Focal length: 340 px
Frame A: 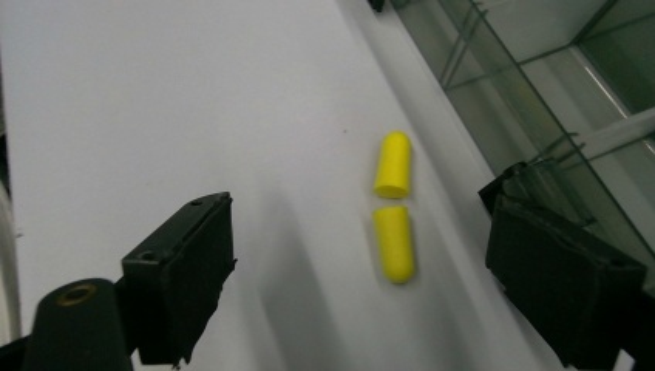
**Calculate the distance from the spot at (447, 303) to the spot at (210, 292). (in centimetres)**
roughly 7.7 cm

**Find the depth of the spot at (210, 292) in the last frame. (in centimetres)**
I'd say 7.8 cm.

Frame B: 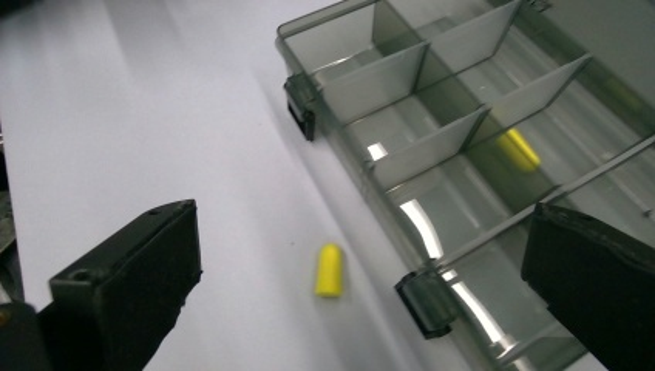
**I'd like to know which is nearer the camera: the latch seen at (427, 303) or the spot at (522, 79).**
Pretty sure it's the latch seen at (427, 303).

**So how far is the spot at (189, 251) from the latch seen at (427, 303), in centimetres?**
Estimated: 9.4 cm.

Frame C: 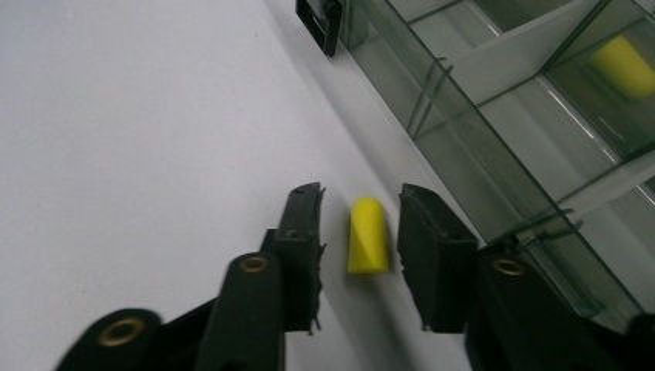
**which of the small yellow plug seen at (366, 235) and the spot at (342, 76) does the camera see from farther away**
The spot at (342, 76), it's more distant.

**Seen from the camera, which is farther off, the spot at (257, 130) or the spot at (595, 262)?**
The spot at (257, 130) is more distant.

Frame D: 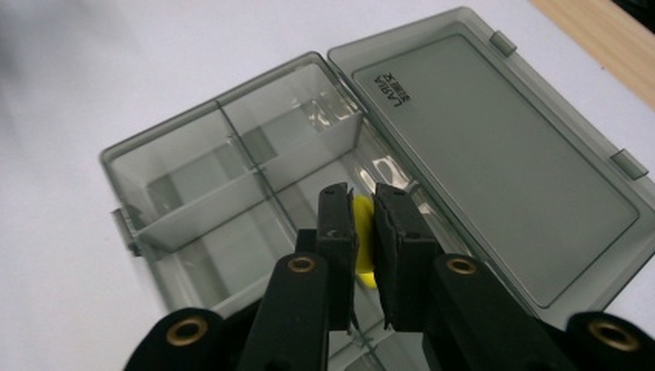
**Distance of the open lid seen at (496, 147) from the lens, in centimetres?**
The depth is 22.1 cm.

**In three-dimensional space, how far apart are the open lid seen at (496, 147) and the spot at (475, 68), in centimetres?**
approx 6.4 cm

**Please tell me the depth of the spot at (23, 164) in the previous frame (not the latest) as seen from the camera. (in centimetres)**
Roughly 12.6 cm.

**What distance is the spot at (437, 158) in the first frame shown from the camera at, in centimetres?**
The spot at (437, 158) in the first frame shown sits about 13.0 cm away.

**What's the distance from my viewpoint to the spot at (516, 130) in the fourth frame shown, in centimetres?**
Close to 22.5 cm.

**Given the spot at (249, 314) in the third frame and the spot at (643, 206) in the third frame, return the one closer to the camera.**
The spot at (249, 314) in the third frame is closer to the camera.

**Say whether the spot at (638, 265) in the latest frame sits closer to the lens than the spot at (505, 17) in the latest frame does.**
yes

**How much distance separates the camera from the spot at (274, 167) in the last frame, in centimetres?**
Estimated at 17.6 cm.

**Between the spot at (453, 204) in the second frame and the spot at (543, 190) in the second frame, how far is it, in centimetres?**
Close to 4.3 cm.

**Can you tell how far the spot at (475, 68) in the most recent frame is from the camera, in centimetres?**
The camera is 24.3 cm from the spot at (475, 68) in the most recent frame.

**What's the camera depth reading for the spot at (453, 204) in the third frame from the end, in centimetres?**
The camera is 17.9 cm from the spot at (453, 204) in the third frame from the end.

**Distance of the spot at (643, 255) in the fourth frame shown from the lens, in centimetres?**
Approximately 19.3 cm.

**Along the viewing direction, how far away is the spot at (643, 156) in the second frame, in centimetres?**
Its depth is about 17.3 cm.

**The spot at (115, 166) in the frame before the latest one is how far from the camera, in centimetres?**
That's 12.6 cm.

